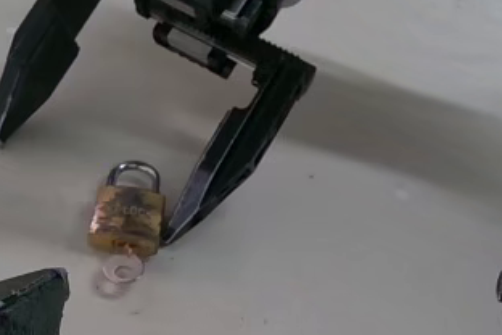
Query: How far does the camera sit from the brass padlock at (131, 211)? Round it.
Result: 22 centimetres.
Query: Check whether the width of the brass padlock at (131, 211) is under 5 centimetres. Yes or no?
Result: Yes.
